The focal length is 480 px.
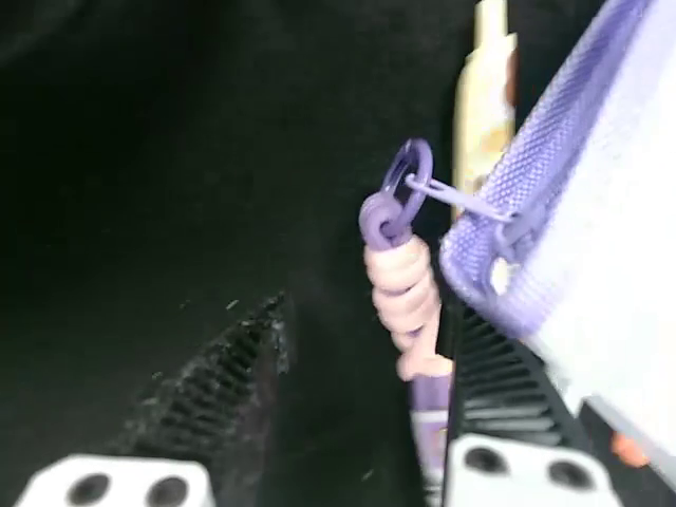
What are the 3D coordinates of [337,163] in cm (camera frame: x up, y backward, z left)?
(2.5, -13.8, -0.2)

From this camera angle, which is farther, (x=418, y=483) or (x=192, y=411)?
(x=418, y=483)

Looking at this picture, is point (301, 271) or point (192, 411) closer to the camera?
point (192, 411)

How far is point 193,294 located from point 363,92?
75 millimetres

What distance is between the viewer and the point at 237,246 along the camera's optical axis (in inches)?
5.37

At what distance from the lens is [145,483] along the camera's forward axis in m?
0.07

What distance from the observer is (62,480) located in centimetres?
7.2

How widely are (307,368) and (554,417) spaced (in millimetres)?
76

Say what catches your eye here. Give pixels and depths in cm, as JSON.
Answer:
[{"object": "pink charm", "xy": [407, 306], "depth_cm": 12.9}]

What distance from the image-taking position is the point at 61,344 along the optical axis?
0.432 ft

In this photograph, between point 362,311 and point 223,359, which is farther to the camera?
point 362,311

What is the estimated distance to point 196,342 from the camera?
13.8 centimetres

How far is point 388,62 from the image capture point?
0.451ft

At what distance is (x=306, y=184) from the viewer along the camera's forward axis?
0.452 feet

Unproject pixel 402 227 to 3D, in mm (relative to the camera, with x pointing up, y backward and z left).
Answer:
(5, -121, -18)

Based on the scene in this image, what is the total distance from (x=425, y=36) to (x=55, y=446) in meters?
0.16

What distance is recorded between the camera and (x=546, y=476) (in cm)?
7.3

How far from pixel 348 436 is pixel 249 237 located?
2.71 inches
